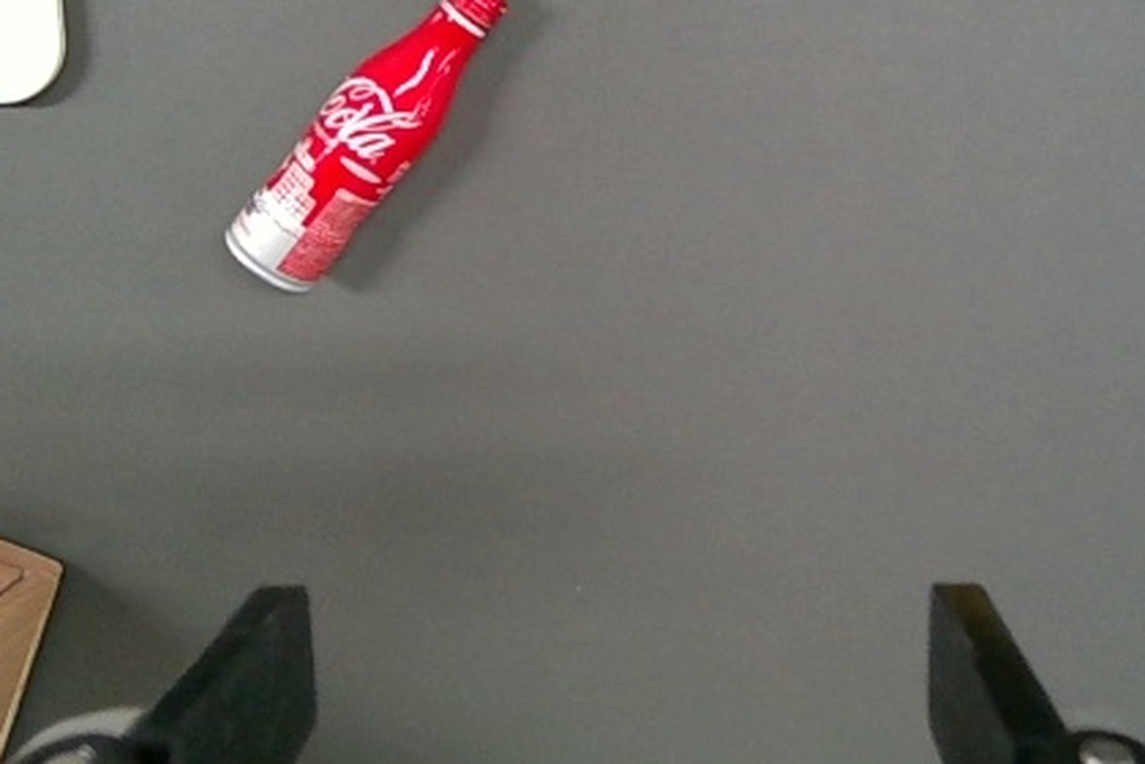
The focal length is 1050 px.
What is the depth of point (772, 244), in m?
0.579
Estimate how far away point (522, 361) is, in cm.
58.9
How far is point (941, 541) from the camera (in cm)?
61.0
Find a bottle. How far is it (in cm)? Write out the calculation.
Location: (374, 126)
Edges: (330, 95), (413, 162)
Size in the image = √((413 − 330)² + (162 − 95)²) = 107 px
True size ≈ 5.2 cm
Distance = focal length × true size / size in the image = 1050 × 5.2 / 107 = 51.0 cm
